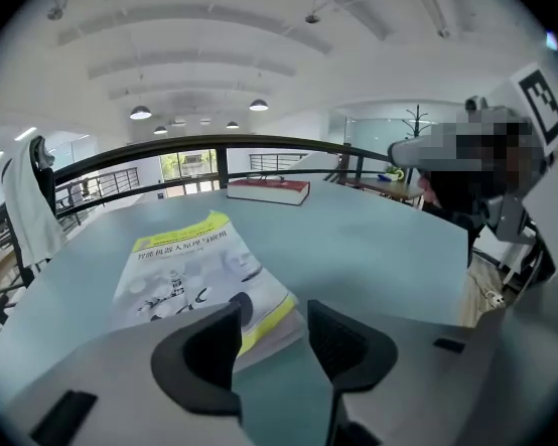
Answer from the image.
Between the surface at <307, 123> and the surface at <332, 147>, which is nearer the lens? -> the surface at <332, 147>
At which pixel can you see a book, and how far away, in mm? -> <193, 270>, 174 millimeters
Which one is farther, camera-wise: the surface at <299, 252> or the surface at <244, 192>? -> the surface at <244, 192>
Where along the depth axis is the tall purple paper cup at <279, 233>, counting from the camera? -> not in the image
